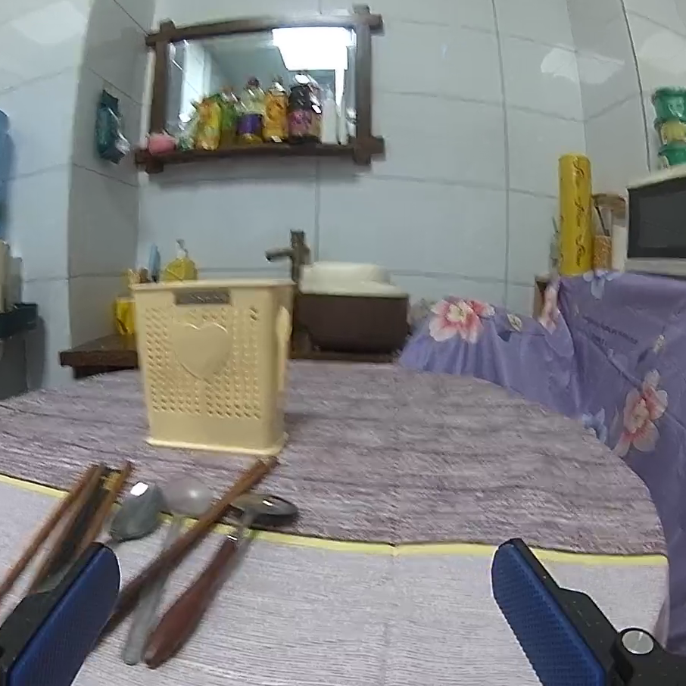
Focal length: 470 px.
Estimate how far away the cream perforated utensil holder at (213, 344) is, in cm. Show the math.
Actual span ≈ 15.4 cm
Edges: (212, 281), (212, 449)
Span in the image = 449 - 281 = 168 px
Depth = focal length × actual span / span in the image = 470 × 15.4 / 168 = 43.1 cm
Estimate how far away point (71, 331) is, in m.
1.085
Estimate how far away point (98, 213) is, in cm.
113.7
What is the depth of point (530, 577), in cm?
8.9
